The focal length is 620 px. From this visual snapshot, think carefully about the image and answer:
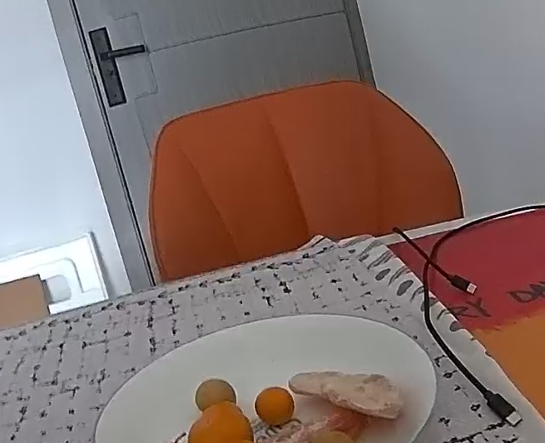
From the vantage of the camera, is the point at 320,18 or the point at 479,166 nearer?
the point at 479,166

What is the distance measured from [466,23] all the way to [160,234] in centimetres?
86.2

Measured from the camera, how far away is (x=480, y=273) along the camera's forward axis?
0.559 metres

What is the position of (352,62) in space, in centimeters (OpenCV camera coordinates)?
(25.6, -49.7, 188.7)

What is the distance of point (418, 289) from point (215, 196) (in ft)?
1.464

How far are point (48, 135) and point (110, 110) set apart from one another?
19.7 centimetres

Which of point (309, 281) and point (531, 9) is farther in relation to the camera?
point (531, 9)

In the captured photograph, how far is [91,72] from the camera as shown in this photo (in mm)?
1731

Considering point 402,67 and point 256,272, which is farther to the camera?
point 402,67

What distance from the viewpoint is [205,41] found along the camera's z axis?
178.4cm

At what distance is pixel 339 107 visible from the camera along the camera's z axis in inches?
38.72

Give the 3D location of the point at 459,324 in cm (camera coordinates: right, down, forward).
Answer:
(13.9, 7.1, 44.0)

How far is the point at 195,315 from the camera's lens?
0.565 m

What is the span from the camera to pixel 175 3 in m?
1.741

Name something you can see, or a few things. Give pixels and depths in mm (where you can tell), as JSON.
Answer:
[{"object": "black cable", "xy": [504, 409]}, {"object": "flat pale fruit", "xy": [349, 391], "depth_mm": 345}, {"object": "white plate", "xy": [408, 380], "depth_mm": 357}, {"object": "orange chair", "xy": [304, 176], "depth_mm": 968}]

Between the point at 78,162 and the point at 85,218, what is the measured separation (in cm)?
17.2

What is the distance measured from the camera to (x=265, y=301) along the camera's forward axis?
0.567m

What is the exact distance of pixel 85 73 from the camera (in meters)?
1.725
